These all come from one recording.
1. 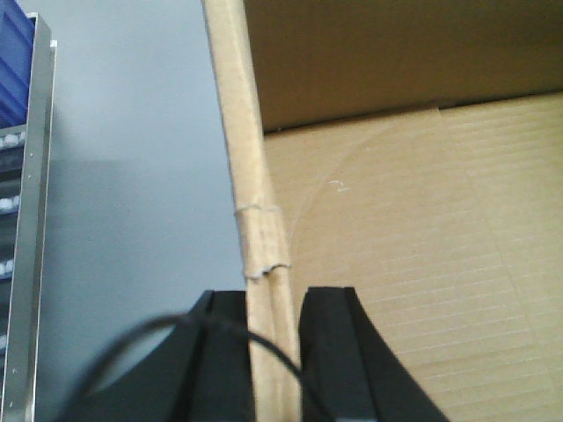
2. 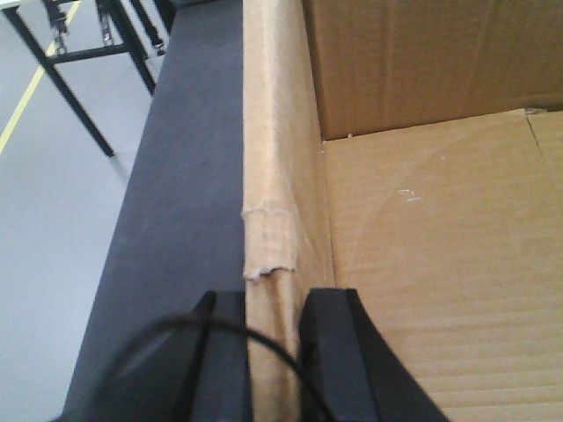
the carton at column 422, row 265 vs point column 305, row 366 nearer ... point column 305, row 366
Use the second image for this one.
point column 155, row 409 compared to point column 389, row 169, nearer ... point column 155, row 409
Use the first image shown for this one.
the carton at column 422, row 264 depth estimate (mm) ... 291
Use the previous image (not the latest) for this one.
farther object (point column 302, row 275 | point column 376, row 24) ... point column 302, row 275
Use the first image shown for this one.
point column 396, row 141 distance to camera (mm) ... 324
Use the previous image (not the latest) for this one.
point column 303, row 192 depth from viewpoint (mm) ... 315
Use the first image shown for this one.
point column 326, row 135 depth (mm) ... 336
